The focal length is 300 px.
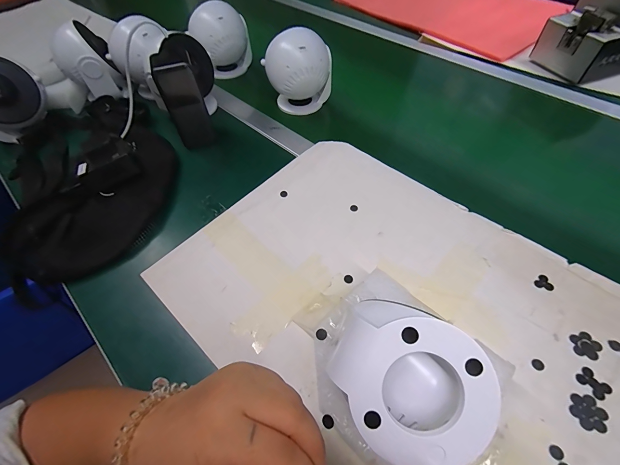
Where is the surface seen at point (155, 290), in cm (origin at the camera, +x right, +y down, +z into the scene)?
(-18.2, 6.8, 34.9)

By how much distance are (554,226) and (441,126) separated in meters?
0.55

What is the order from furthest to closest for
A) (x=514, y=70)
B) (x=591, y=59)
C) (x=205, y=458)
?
(x=514, y=70) > (x=591, y=59) > (x=205, y=458)

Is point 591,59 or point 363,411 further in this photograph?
point 591,59

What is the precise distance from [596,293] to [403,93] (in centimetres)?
114.4

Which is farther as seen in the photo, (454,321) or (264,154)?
(264,154)

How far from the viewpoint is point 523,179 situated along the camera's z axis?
3.342 ft

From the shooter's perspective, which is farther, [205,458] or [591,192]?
[591,192]

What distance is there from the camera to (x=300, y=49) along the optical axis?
18.15 inches

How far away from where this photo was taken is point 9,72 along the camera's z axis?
1.543 feet

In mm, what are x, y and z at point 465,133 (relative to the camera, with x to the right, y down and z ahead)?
(604, -385, 1149)

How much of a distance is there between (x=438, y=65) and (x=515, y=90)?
0.28 metres

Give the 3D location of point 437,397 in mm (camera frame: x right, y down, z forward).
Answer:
(82, 106, 191)

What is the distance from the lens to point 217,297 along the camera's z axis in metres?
0.34

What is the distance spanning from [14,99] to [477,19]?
3.327 ft

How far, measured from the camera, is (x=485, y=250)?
360 millimetres

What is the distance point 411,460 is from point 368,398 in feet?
0.13

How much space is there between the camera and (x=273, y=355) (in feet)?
0.98

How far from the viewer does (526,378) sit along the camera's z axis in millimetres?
281

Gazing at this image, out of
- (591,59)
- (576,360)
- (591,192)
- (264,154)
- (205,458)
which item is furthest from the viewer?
(591,192)

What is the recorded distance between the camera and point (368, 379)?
179 millimetres

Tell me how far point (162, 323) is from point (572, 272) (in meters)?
0.47

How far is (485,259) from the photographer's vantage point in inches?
13.94
